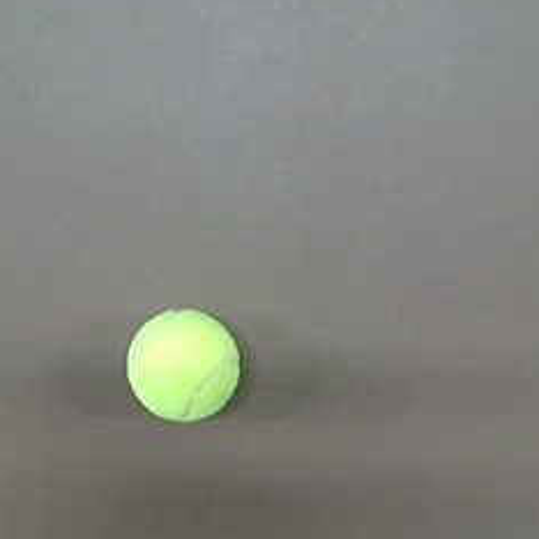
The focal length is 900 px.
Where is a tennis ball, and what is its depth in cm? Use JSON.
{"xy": [183, 372], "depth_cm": 50.9}
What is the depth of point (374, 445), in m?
0.565
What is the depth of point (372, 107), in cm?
52.9
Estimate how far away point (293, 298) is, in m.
0.550
